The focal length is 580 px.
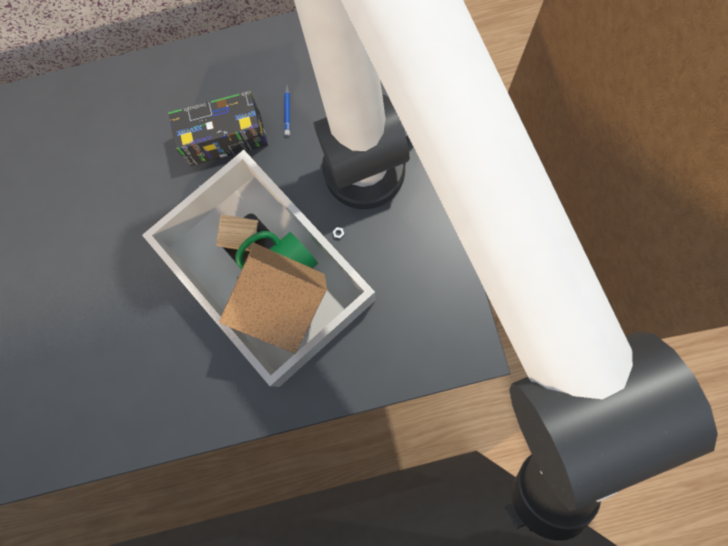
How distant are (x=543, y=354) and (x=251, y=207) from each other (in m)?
0.639

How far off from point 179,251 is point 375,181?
336mm

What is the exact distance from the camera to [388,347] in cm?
89.8

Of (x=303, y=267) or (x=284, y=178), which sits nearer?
(x=303, y=267)

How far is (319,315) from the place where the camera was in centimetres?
91.0

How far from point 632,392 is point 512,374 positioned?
4.263 ft

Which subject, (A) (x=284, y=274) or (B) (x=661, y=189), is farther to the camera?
(B) (x=661, y=189)

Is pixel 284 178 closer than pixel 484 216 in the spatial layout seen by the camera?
No

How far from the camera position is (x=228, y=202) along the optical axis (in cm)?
95.4

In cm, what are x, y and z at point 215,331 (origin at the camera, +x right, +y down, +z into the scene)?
(-23.4, 9.2, 91.5)

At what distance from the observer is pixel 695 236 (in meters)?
0.880

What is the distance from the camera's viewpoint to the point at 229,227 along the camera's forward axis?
88.3 centimetres

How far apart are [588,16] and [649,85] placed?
21.6cm

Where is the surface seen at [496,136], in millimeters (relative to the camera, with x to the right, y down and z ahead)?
(91, -93, 398)

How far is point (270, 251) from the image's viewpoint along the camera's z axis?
2.729ft

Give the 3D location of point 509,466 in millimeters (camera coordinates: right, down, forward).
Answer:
(404, 539, 1619)

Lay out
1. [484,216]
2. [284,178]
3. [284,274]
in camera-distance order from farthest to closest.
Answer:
1. [284,178]
2. [284,274]
3. [484,216]

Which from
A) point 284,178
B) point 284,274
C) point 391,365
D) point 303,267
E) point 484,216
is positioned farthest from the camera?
point 284,178

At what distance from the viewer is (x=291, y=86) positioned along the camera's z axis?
99.4 cm

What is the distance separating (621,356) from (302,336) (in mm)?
464

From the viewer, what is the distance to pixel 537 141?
1.438 metres

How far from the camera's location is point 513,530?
775 millimetres

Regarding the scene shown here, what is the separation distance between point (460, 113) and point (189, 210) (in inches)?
23.73
